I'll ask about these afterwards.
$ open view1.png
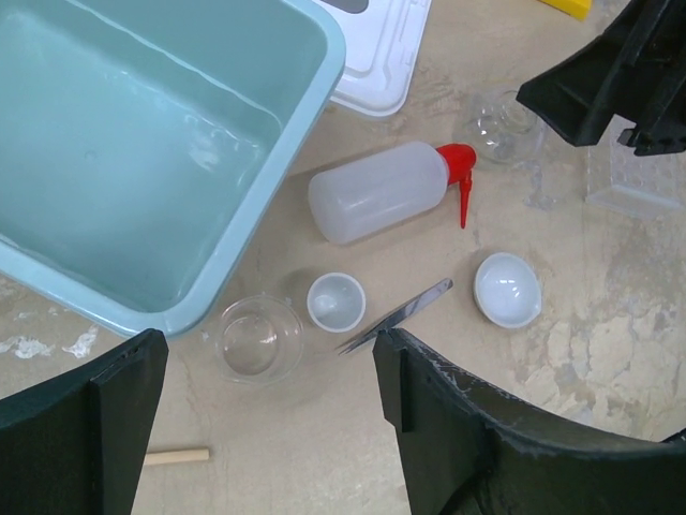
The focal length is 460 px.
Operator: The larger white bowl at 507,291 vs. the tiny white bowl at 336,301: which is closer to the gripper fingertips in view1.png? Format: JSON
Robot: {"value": "tiny white bowl"}
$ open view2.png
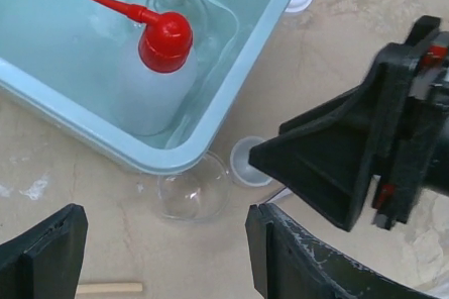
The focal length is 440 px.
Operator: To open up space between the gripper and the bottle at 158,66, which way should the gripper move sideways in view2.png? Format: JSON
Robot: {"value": "right"}
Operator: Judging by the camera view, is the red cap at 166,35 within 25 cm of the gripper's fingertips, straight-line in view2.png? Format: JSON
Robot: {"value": true}
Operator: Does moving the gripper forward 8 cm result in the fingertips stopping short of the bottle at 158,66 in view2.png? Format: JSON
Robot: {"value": true}
